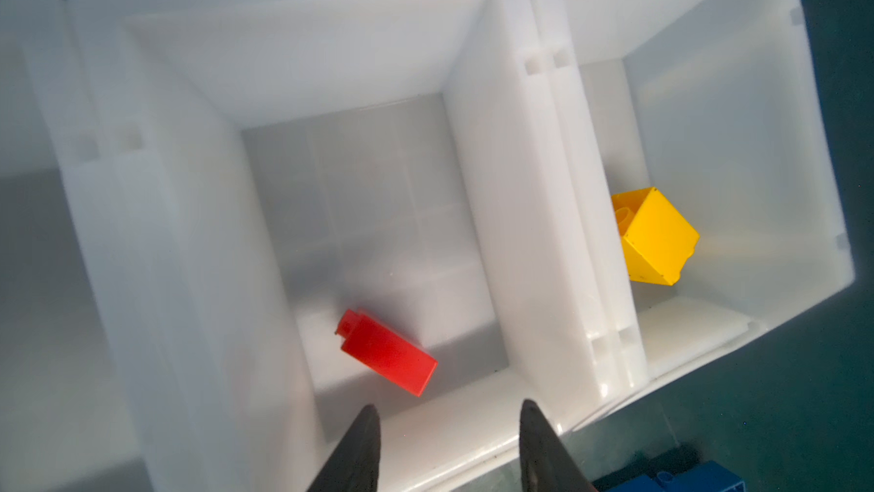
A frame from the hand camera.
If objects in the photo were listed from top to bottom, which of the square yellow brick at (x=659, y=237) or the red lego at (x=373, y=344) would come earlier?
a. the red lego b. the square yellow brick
b.
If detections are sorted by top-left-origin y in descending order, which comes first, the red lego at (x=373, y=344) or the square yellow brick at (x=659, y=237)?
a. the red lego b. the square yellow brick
a.
